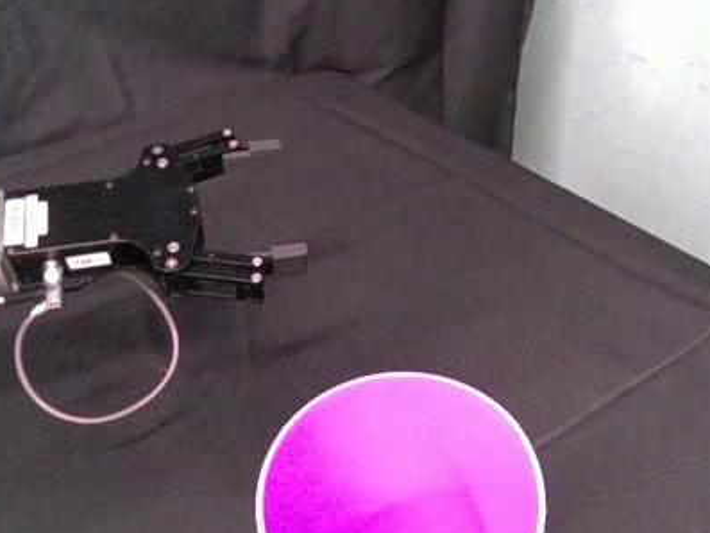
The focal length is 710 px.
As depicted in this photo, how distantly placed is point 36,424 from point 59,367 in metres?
0.05

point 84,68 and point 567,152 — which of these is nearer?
point 84,68

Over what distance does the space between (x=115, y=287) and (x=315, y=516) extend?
40.4 cm

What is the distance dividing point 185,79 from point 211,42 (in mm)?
50

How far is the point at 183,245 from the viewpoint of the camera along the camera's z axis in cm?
35.4

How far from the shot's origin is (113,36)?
739 mm

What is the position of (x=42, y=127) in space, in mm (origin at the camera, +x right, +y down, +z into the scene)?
(-327, -144, 747)

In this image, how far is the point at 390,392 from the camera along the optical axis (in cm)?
16.5

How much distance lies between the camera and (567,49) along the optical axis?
2.977ft

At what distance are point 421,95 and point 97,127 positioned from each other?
0.38 metres

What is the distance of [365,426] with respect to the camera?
168mm

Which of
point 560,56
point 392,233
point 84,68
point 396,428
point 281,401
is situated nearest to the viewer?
point 396,428

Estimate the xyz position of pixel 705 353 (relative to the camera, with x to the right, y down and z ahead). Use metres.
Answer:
(0.214, 0.053, 0.424)

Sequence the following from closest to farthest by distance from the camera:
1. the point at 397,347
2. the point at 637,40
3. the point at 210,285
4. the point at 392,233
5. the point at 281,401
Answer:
the point at 210,285
the point at 281,401
the point at 397,347
the point at 392,233
the point at 637,40

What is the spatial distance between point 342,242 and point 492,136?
32.4 cm

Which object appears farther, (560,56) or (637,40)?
(560,56)

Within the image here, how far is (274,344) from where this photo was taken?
0.46 meters

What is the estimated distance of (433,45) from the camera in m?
0.84

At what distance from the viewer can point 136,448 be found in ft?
1.30

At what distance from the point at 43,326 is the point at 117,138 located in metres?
0.31

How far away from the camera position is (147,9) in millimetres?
741

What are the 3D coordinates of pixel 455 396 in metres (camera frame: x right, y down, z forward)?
(0.023, 0.030, 0.162)

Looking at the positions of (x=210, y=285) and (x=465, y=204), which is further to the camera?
(x=465, y=204)
